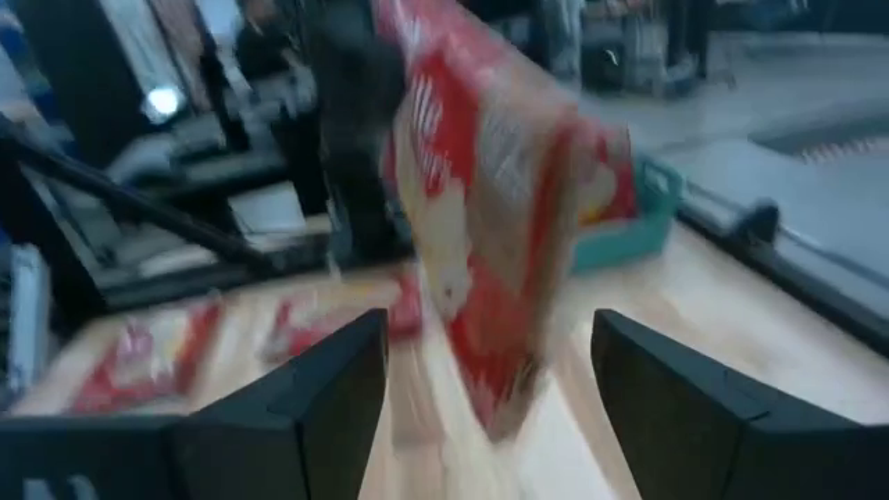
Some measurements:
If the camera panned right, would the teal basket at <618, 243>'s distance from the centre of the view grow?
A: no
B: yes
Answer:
A
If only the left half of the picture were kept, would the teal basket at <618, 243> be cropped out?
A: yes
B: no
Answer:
A
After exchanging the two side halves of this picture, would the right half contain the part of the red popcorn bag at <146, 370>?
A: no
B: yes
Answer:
B
